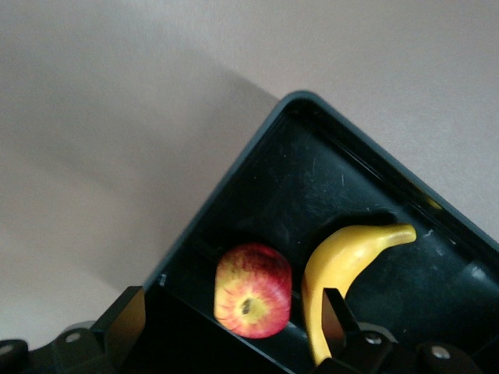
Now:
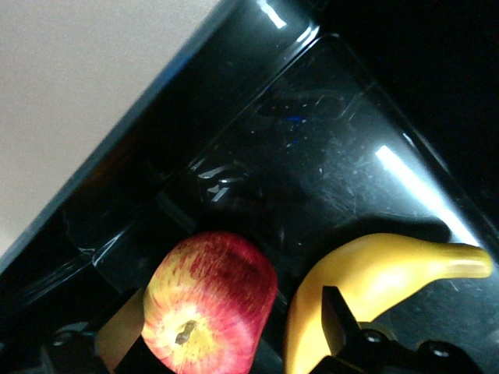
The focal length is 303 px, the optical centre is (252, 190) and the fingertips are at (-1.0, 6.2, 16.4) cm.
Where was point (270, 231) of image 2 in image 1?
[278, 237]
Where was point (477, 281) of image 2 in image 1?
[411, 244]
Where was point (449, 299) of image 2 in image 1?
[402, 259]
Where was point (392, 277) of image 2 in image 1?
[358, 252]
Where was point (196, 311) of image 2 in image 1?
[253, 290]
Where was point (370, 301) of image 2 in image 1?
[348, 269]
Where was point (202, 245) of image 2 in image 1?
[240, 252]
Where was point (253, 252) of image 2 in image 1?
[271, 250]
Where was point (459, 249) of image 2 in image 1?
[395, 227]
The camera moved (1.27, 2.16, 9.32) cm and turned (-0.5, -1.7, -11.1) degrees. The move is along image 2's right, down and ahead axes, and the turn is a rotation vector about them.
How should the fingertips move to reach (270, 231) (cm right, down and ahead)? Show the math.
Same point in image 1: (278, 237)
Lens distortion: small
Without the rotation = (278, 237) rotated by (0.5, 1.7, 11.1) degrees = (278, 239)
Parallax in x = 278 - 270 = 8 px, too small to triangulate
Depth ≈ 19.1 cm
Right of the camera = (x - centre x) · depth / focal length = (270 - 252) · 19.1 / 303 = 1.1 cm
Down from the camera = (y - centre y) · depth / focal length = (231 - 190) · 19.1 / 303 = 2.6 cm
Offset = (right, down, depth) - fingertips = (1.1, 2.6, 19.1) - (-1.0, 6.2, 16.4) = (2.1, -3.6, 2.7) cm
Between the fingers? no
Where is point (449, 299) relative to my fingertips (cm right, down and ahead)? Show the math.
Same point in image 1: (402, 259)
Lens distortion: small
Without the rotation = (402, 259) rotated by (0.5, 1.7, 11.1) degrees = (397, 286)
Parallax in x = 397 - 449 = -52 px
Pixels from centre = 397 - 252 = 145 px
Depth = (focal length · move right - pixels from centre · move ahead) / parallax = (303 · 1.27 - 145 · 9.32) / (-52) = (384.81 - 1351.4) / (-52) = -966.59 / (-52) = 18.6 cm
Right of the camera ≈ 12.3 cm
Down from the camera ≈ 6.8 cm
Offset = (right, down, depth) - fingertips = (12.3, 6.8, 18.6) - (-1.0, 6.2, 16.4) = (13.3, 0.6, 2.2) cm
Between the fingers? no
